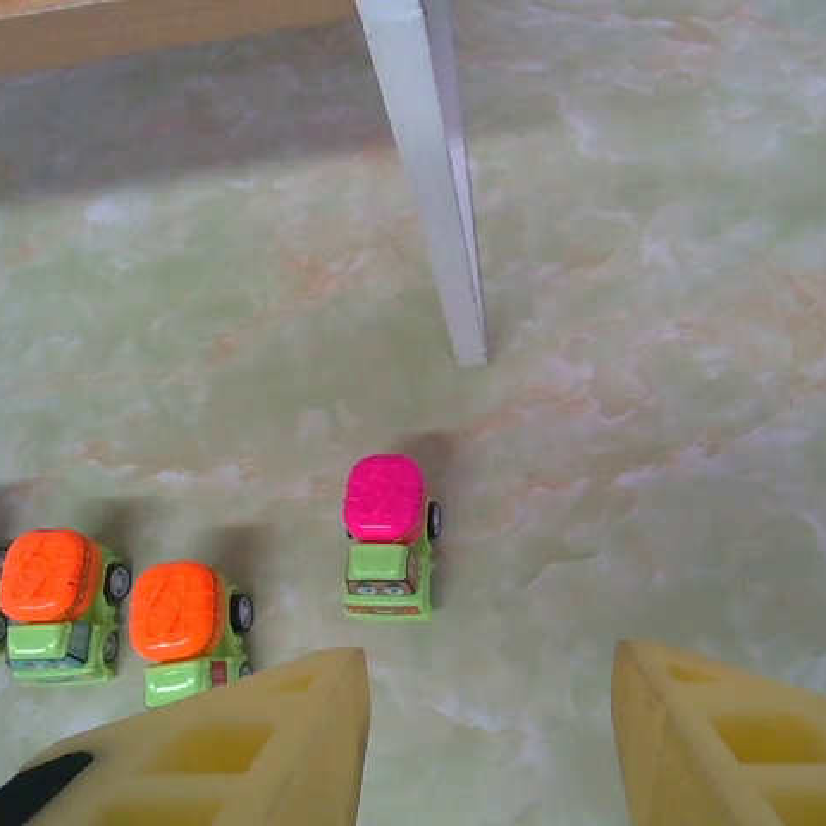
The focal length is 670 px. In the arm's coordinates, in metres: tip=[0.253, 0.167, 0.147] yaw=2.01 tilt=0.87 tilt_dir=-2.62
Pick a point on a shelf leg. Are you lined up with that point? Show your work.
Shelf leg: at (410, 33)
Spot straight below the gripper: (538, 703)
Offset right in the picture ~ -0.012 m
Offset up in the picture ~ 0.118 m
Picture right, in the arm's axes = (cos(yaw), sin(yaw)) = (cos(2.01), sin(2.01)) = (-0.425, 0.905)
Picture up, in the arm's axes = (-sin(yaw), cos(yaw)) = (-0.905, -0.425)
Move = offset right * picture right + offset up * picture up = -0.012 * (-0.425, 0.905) + 0.118 * (-0.905, -0.425) = (-0.102, -0.061) m
New position = tip + move = (0.253, 0.167) + (-0.102, -0.061) = (0.151, 0.106) m
Length of the move = sqrt((-0.102)**2 + (-0.061)**2) = 0.119 m
Lined up (within 0.02 m)? 0.119 >= 0.02, so no
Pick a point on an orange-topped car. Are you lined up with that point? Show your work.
Orange-topped car: at (62, 584)
Spot straight below the gripper: (538, 703)
Offset right in the picture ~ -0.149 m
Offset up in the picture ~ 0.037 m
Picture right, in the arm's axes = (cos(yaw), sin(yaw)) = (cos(2.01), sin(2.01)) = (-0.425, 0.905)
Picture up, in the arm's axes = (-sin(yaw), cos(yaw)) = (-0.905, -0.425)
Move = offset right * picture right + offset up * picture up = -0.149 * (-0.425, 0.905) + 0.037 * (-0.905, -0.425) = (0.030, -0.151) m
New position = tip + move = (0.253, 0.167) + (0.030, -0.151) = (0.283, 0.016) m
Length of the move = sqrt(0.030**2 + (-0.151)**2) = 0.154 m
Lined up (within 0.02 m)? 0.154 >= 0.02, so no
